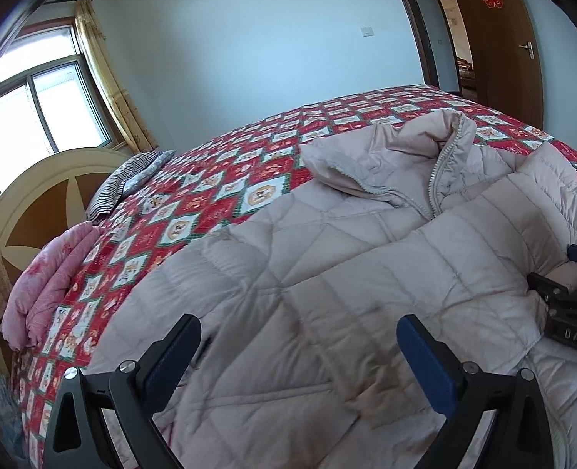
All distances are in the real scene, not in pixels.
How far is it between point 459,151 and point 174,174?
0.965m

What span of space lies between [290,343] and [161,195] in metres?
0.673

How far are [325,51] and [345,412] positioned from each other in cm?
221.9

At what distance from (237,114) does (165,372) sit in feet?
7.344

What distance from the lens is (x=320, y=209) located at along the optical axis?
0.883ft

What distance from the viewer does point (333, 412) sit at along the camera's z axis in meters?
0.100

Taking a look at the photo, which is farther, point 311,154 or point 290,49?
point 290,49

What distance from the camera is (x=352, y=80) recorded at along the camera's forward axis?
1702 millimetres

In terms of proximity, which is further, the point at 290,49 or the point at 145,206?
the point at 290,49

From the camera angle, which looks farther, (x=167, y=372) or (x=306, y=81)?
(x=306, y=81)

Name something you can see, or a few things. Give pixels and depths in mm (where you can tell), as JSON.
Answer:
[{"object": "folded pink blanket", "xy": [52, 282]}, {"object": "red patchwork quilt", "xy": [203, 198], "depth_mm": 526}, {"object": "headboard", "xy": [37, 198]}, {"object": "striped pillow", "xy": [122, 182], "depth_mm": 1039}]

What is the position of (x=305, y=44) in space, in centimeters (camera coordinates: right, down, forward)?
(12.4, -160.7, 152.4)

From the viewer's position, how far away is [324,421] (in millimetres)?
97

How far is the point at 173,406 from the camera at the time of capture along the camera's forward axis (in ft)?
0.466

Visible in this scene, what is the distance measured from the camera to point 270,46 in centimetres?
154.6

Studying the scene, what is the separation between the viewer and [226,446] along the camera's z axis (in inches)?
3.79

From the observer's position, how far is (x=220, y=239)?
254mm

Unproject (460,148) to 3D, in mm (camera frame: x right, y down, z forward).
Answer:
(188, -99, 199)
